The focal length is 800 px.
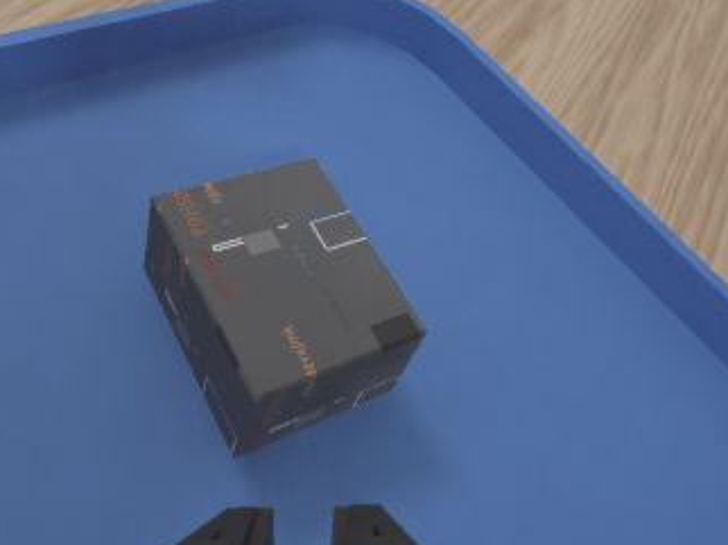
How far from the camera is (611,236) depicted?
28.4 centimetres

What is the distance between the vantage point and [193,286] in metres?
0.196

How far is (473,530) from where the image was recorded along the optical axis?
0.213 m

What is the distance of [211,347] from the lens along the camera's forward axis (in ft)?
0.646

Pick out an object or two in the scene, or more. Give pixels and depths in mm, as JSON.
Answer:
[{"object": "box", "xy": [276, 301], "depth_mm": 197}, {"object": "tray", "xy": [57, 433], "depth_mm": 199}]
